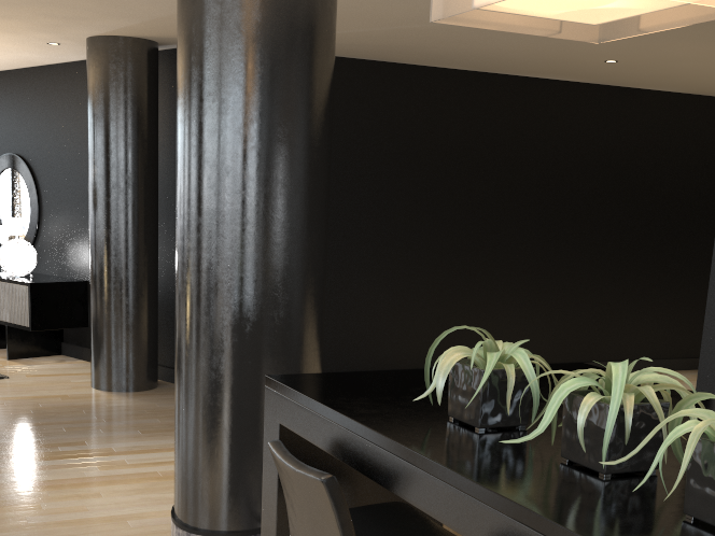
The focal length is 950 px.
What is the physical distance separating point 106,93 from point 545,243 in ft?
13.8

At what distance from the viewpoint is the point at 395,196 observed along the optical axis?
27.6 ft

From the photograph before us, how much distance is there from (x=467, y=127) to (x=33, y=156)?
4.21m

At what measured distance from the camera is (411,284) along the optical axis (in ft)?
28.0

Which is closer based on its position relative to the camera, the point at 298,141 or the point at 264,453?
the point at 264,453

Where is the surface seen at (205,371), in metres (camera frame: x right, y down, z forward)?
(-0.61, 0.41, 3.77)

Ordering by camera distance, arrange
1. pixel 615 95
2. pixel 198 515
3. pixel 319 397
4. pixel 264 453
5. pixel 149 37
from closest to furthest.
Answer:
pixel 319 397 → pixel 264 453 → pixel 198 515 → pixel 149 37 → pixel 615 95

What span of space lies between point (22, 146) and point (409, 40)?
4429 millimetres

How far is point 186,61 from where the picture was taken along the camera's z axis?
3760mm

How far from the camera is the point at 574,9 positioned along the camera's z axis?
2.51 metres

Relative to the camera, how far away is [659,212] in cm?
970

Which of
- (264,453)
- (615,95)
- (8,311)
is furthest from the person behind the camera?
(615,95)

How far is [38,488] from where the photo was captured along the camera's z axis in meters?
4.98

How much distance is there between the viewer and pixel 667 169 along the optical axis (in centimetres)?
969

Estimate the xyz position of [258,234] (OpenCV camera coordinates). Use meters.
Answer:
(-0.39, -0.13, 3.77)

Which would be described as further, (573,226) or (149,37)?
(573,226)

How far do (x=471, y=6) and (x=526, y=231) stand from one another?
266 inches

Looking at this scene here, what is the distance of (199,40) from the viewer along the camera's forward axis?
3707 mm

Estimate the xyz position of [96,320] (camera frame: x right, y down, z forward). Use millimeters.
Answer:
(-2109, 416, 7621)

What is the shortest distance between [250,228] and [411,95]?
16.0ft

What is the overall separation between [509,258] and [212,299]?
5.59 metres

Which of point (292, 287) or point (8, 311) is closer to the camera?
point (292, 287)

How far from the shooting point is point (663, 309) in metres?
9.85
